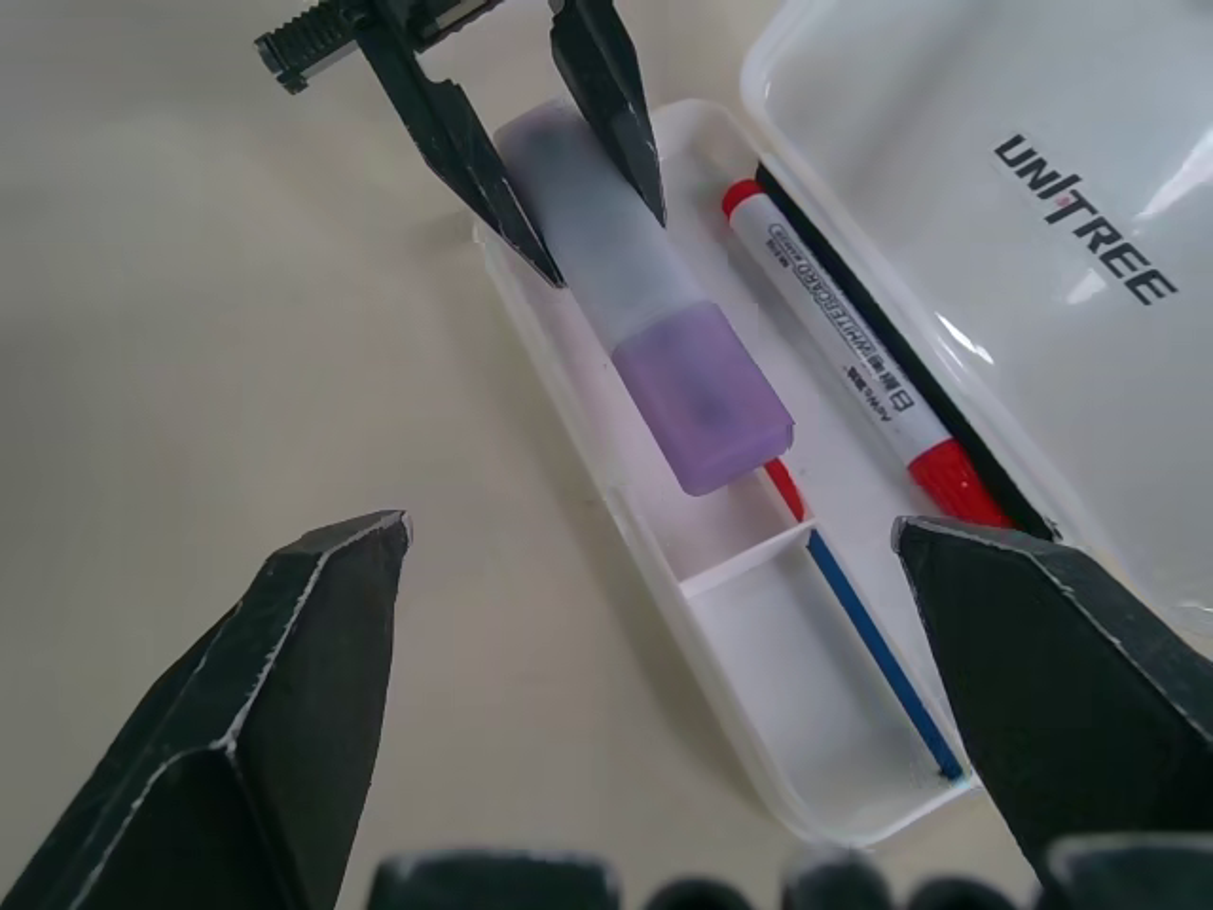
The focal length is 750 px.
The camera depth at the purple marker located at (717, 421) is 0.158 m.
The span of the purple marker located at (717, 421) from edge to edge is 0.025 m.
